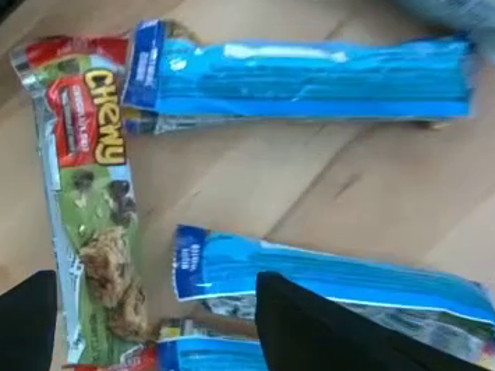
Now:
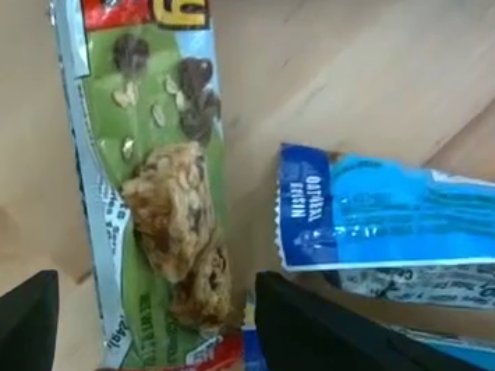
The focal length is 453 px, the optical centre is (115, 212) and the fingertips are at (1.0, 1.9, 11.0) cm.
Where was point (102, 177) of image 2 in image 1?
[68, 245]
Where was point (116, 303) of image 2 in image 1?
[75, 321]
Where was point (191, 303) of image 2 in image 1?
[121, 322]
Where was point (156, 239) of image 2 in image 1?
[99, 281]
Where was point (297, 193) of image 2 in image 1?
[185, 254]
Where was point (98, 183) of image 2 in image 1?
[65, 249]
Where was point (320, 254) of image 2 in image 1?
[197, 290]
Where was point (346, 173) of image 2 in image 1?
[211, 243]
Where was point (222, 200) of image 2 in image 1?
[139, 258]
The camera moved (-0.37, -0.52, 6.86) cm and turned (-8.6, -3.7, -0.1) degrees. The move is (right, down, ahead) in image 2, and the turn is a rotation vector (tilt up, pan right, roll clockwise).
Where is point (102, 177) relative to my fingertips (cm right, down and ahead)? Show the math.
In image 1: (68, 245)
Lens distortion: small
Corrected for the turn = (68, 245) rotated by (8.6, 3.7, 0.1) degrees = (97, 177)
Disparity in x = 97 - 102 = -5 px, too small to triangulate
Depth by eye ≈ 9.0 cm
Right of the camera = (x - centre x) × depth / focal length = (102 - 115) × 9.0 / 453 = -0.3 cm
Down from the camera = (y - centre y) × depth / focal length = (177 - 212) × 9.0 / 453 = -0.7 cm
Offset = (right, down, depth) - fingertips = (-0.3, -0.7, 9.0) - (1.0, 1.9, 11.0) = (-1.3, -2.6, -2.0) cm
Between the fingers? no
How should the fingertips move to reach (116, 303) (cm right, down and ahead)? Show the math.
In image 1: (75, 321)
Lens distortion: small
Corrected for the turn = (75, 321) rotated by (8.6, 3.7, 0.1) degrees = (105, 251)
Disparity in y = 251 - 303 = -52 px
Pixels from centre = 251 - 212 = 39 px
Depth = (focal length × move down - pixels from centre × move ahead) / disparity = (453 × (-0.52) - 39 × 6.86) / (-52) = (-235.56 - 267.54) / (-52) = -503.1 / (-52) = 9.7 cm
Right of the camera = (x - centre x) × depth / focal length = (116 - 115) × 9.7 / 453 = 0.0 cm
Down from the camera = (y - centre y) × depth / focal length = (303 - 212) × 9.7 / 453 = 1.9 cm
Offset = (right, down, depth) - fingertips = (0.0, 1.9, 9.7) - (1.0, 1.9, 11.0) = (-1.0, 0.0, -1.3) cm
Between the fingers? yes
